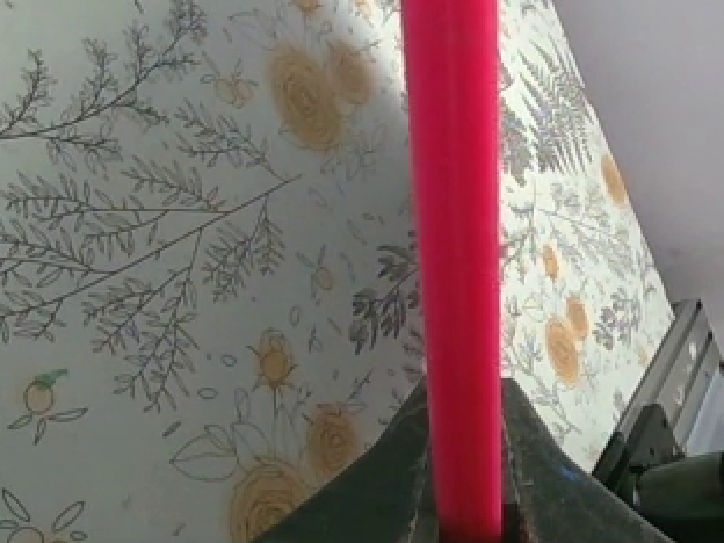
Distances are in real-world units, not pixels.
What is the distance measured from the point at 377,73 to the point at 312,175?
3.56 inches

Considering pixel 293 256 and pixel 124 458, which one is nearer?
pixel 124 458

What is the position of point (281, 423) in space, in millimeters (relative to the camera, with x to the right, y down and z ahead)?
(-26, 51, 308)

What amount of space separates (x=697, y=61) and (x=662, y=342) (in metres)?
0.222

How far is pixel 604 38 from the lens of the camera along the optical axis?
0.714 metres

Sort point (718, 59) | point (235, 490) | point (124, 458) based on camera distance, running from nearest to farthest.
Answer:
point (124, 458), point (235, 490), point (718, 59)

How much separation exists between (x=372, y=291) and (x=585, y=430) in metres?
0.197

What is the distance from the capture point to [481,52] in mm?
60

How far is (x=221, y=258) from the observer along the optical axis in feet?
1.016

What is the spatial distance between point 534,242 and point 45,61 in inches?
12.38

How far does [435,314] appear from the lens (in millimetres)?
72

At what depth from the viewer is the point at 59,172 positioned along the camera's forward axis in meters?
0.268

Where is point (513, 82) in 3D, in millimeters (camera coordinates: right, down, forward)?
(97, -120, 571)

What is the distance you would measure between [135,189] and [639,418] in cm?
38.8

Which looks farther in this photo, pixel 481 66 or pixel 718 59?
pixel 718 59

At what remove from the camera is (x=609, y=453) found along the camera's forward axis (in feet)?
1.693

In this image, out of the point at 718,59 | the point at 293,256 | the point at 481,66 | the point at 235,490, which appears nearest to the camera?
the point at 481,66

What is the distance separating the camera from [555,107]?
62.0 cm

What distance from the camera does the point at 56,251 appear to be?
260 millimetres

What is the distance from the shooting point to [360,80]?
1.370ft

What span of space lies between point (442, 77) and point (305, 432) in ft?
0.874

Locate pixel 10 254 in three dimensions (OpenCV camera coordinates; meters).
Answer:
(-0.090, -0.004, 0.248)

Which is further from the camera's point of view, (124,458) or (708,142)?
(708,142)
